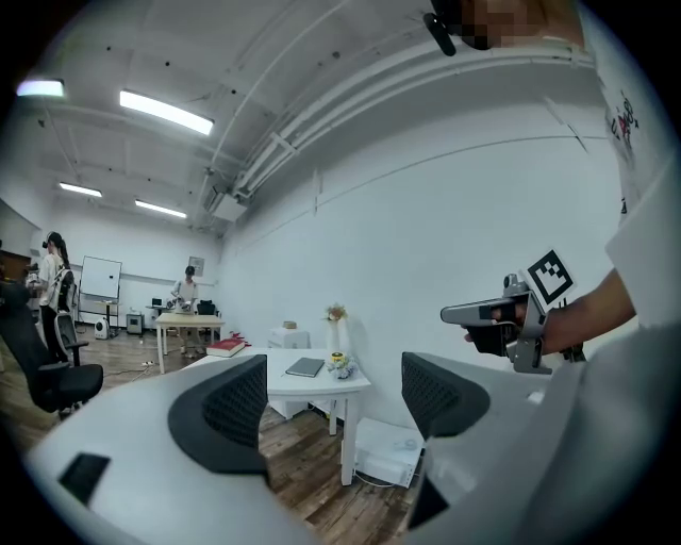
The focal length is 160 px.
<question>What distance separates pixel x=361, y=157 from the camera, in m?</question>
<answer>1.45</answer>
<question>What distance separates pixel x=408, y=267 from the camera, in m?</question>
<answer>1.04</answer>
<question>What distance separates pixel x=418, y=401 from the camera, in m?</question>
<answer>0.06</answer>
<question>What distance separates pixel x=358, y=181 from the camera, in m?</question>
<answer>1.43</answer>
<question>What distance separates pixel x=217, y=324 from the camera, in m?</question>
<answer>2.16</answer>
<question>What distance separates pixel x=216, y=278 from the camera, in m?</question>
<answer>4.70</answer>
